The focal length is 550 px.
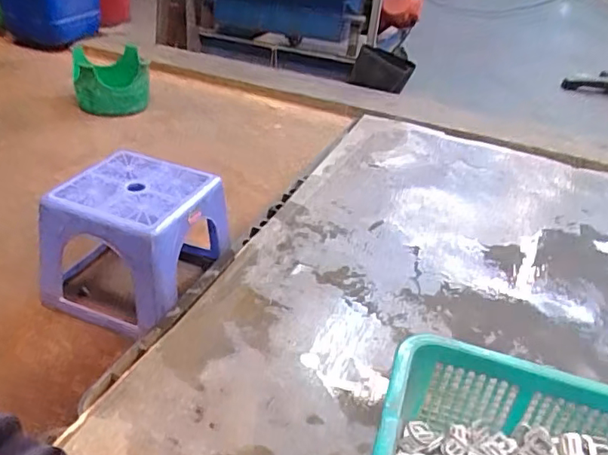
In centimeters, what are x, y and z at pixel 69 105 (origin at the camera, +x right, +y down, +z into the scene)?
(-76.5, -39.6, 177.0)

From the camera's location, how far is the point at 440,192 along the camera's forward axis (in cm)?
126.3

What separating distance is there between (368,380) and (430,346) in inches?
5.21

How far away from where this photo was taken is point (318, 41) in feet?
9.10

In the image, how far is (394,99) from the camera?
2.21 metres

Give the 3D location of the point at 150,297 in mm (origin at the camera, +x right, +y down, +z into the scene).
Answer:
(-244, 111, 864)

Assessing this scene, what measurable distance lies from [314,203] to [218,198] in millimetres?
227

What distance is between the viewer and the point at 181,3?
2.04m

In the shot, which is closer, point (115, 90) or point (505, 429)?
point (505, 429)

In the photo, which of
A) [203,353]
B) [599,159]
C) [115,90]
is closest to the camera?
[203,353]

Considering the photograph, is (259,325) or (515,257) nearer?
(259,325)

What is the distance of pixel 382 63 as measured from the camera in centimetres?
232.3

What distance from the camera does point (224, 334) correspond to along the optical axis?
0.73 metres

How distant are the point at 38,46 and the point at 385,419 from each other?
7.270 ft

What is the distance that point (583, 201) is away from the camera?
138.0cm

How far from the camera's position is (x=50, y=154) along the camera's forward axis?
141.4cm

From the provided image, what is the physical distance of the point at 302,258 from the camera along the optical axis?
904mm

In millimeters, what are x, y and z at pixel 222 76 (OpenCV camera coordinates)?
(-322, -593, 2146)

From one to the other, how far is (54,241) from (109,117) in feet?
2.96

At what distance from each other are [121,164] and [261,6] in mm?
1770

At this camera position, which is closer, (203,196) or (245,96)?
(203,196)

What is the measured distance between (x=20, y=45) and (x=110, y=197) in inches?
67.36

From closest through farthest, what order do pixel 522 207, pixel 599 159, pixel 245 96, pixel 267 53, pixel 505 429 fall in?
pixel 505 429 → pixel 522 207 → pixel 599 159 → pixel 245 96 → pixel 267 53
